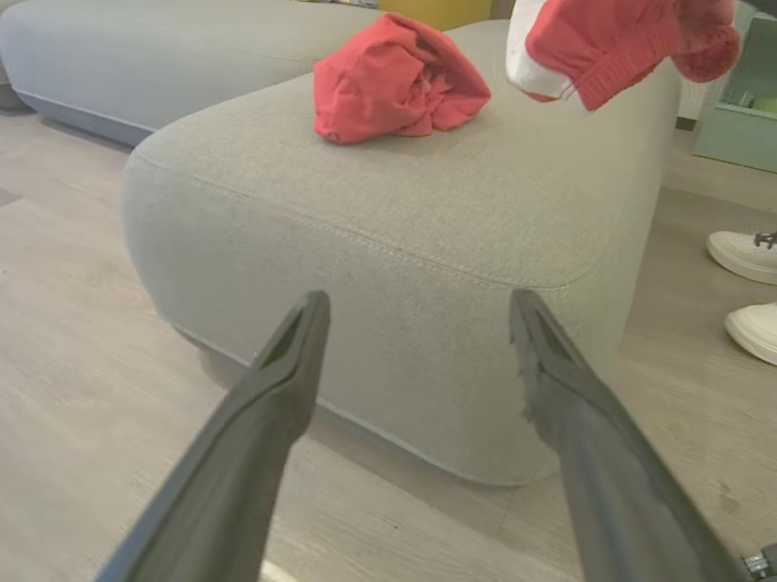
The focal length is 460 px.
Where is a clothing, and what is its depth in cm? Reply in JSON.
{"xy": [399, 82], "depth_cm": 41.8}
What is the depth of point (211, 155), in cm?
46.4
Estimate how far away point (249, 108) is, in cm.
53.8
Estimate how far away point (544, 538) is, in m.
0.505
